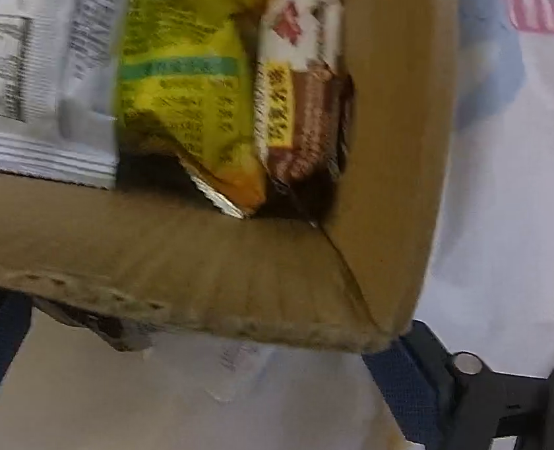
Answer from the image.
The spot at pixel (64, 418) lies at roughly 11cm from the camera.
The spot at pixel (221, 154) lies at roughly 9cm from the camera.
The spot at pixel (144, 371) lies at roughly 11cm from the camera.
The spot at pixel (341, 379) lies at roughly 11cm from the camera.
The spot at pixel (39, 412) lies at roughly 10cm from the camera.
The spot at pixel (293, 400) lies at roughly 11cm from the camera.
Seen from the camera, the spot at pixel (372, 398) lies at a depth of 11cm.
